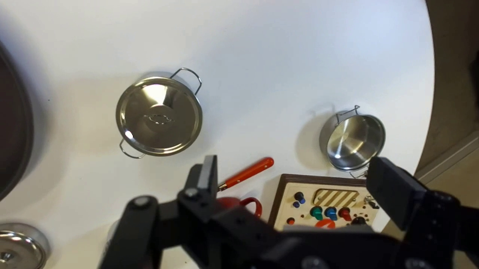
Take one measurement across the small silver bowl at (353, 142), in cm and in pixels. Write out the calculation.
Physical size ≈ 9.4 cm
Edge pixels: (328, 160), (375, 116)
Size in pixels = sqrt((375 - 328)^2 + (160 - 116)^2) = 64 px
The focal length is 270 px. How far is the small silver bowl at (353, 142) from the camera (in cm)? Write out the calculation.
Distance = focal length * physical size / size in pixels = 270 * 9.4 / 64 = 39.7 cm
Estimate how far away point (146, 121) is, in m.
0.336
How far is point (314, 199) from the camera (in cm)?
46.8
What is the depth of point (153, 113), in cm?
33.4
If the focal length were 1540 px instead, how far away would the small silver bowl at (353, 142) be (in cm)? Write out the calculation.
Distance = focal length * physical size / size in pixels = 1540 * 9.4 / 64 = 226.2 cm
